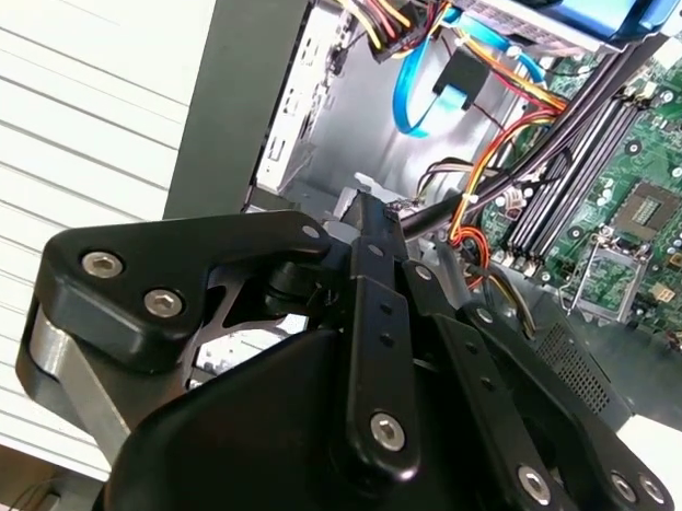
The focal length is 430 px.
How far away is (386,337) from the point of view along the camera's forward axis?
0.278ft

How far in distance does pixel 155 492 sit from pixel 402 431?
1.36 inches

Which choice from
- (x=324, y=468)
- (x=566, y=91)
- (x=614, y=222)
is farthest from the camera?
(x=614, y=222)

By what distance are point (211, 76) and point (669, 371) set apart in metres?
0.375

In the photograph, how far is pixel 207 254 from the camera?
0.090 m

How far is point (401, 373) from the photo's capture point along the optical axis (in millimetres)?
77

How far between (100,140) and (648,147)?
1.472ft

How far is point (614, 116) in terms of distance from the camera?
1.017 ft

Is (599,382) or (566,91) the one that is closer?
(599,382)

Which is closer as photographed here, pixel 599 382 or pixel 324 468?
pixel 324 468

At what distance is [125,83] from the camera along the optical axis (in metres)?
0.358

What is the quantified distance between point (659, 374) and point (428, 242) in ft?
0.632

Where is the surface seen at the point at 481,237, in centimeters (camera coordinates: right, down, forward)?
(10.7, -1.3, 33.3)

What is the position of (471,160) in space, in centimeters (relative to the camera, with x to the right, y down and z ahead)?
(10.7, -7.9, 35.6)

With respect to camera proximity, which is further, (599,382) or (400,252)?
(599,382)

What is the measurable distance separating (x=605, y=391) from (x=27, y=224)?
1.681 ft

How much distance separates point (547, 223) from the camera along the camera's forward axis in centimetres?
34.6

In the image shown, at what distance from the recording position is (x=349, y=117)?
350 mm

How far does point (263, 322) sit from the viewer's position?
0.359 feet

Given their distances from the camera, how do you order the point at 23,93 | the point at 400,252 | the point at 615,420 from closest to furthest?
the point at 400,252 < the point at 615,420 < the point at 23,93

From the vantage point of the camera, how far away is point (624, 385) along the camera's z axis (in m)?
0.275

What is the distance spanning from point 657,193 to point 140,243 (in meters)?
0.378

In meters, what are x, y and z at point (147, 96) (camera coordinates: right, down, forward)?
(-0.164, -0.134, 0.361)
